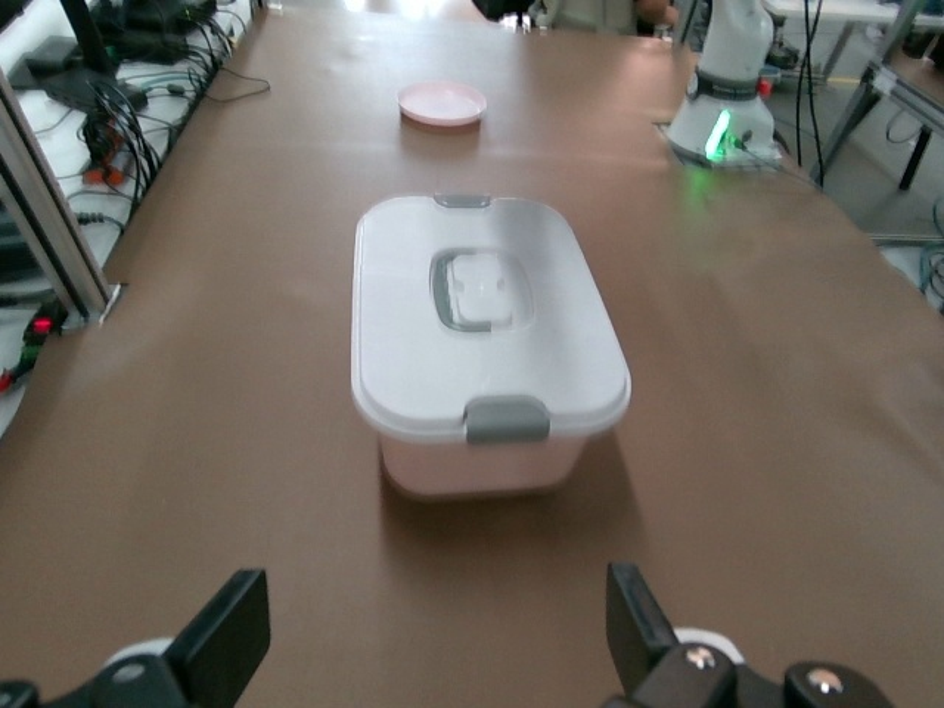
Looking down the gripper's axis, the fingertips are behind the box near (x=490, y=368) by 31.3 cm.
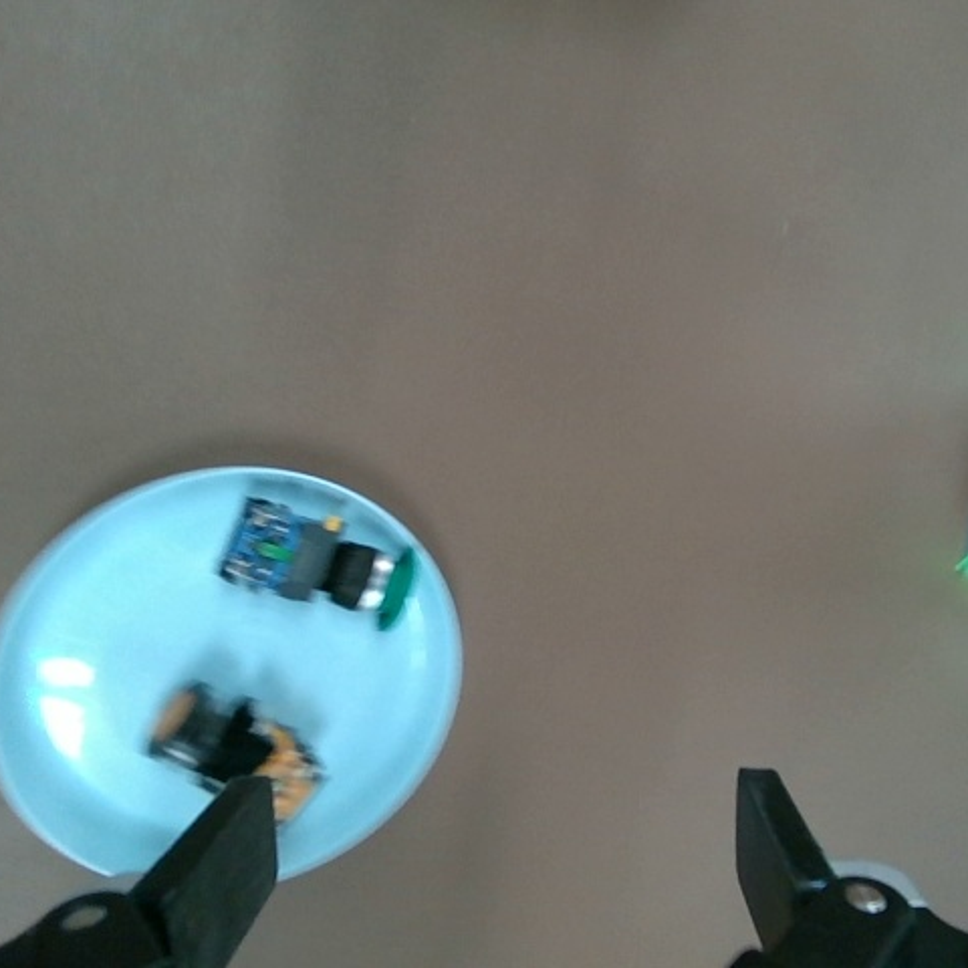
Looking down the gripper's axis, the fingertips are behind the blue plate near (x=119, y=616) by 15.7 cm.
